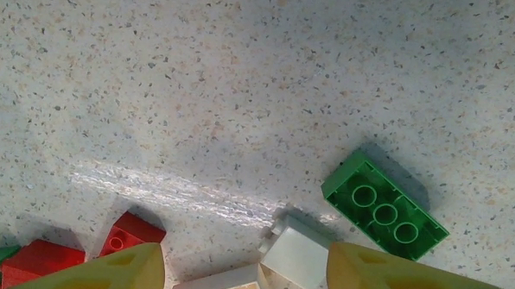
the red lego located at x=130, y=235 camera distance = 21.2 cm
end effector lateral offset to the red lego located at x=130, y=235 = Left by 7.0 cm
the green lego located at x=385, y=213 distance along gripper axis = 8.2 cm
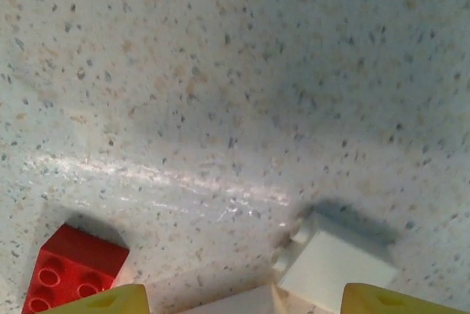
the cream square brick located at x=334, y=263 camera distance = 14.1 cm
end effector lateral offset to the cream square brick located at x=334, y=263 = Right by 3.6 cm
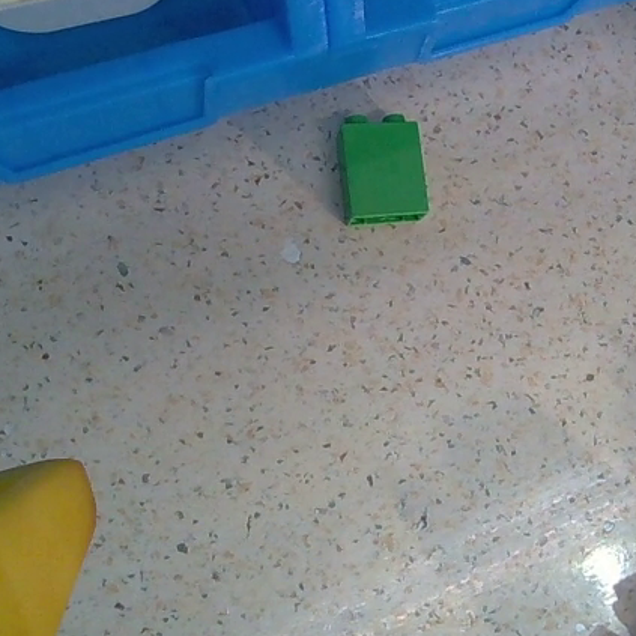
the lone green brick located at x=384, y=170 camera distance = 23.0 cm
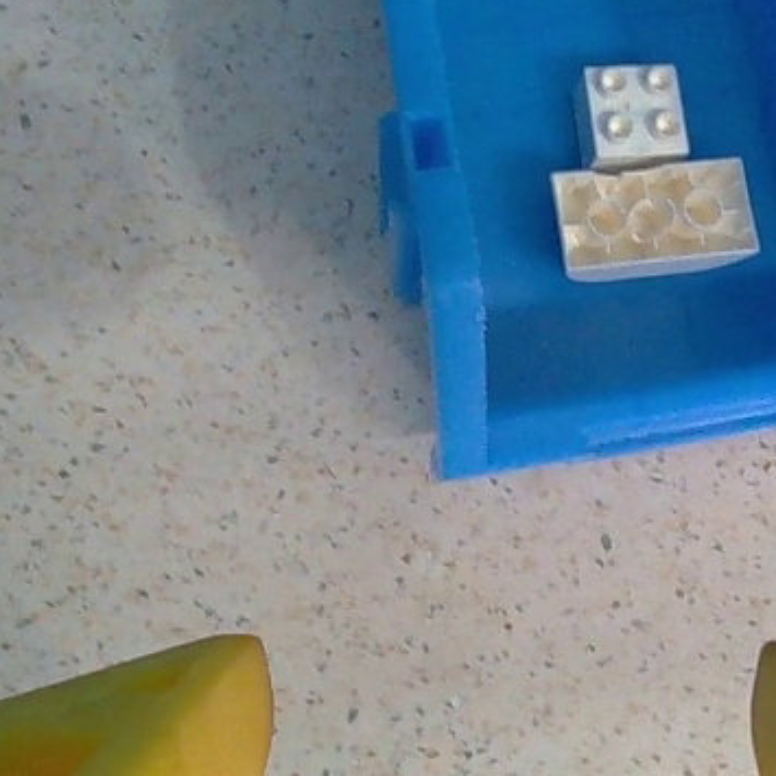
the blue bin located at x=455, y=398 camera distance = 19.5 cm
